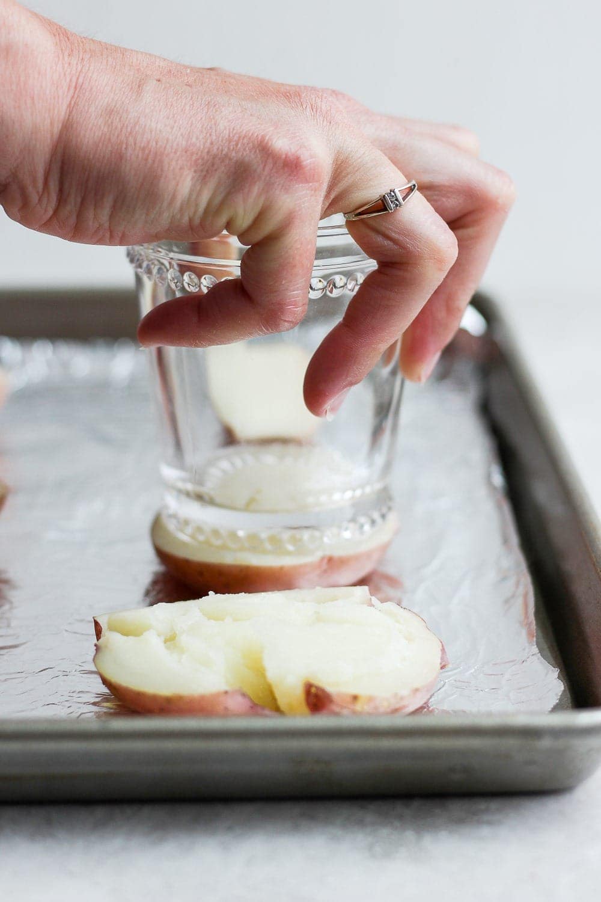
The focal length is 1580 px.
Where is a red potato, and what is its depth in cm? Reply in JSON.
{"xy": [270, 654], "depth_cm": 38.2}
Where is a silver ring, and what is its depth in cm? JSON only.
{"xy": [386, 202], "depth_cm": 39.8}
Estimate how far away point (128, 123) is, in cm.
37.1
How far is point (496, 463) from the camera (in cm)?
57.0
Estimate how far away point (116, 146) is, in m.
0.37
